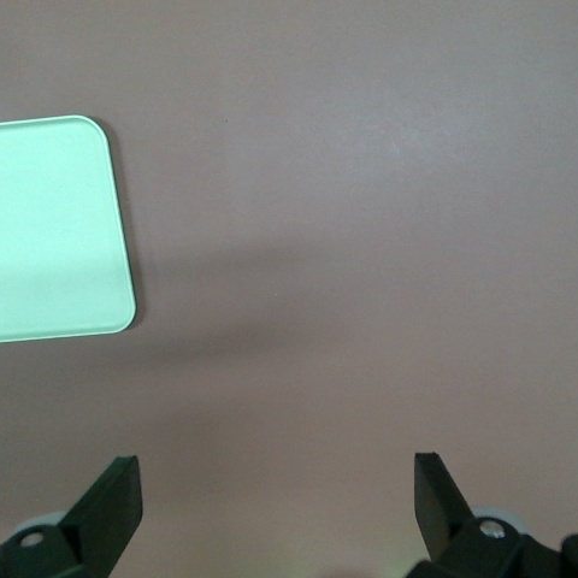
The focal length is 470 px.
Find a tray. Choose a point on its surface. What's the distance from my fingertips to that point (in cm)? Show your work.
Where the fingertips would meet: pixel (278, 460), depth ≈ 16.4 cm
Tray: pixel (23, 249), depth ≈ 57.9 cm
Forward = object depth − fingertip depth = 57.9 − 16.4 = 41.5 cm
Right of the fingertips ≈ -34.7 cm
Down from the fingertips ≈ -11.1 cm
Total distance = √(forward² + right² + down²) = √(41.5² + (-34.7)² + (-11.1)²) = 55.2 cm
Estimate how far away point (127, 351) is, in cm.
61.0
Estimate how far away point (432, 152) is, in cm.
54.8
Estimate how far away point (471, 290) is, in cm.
58.3
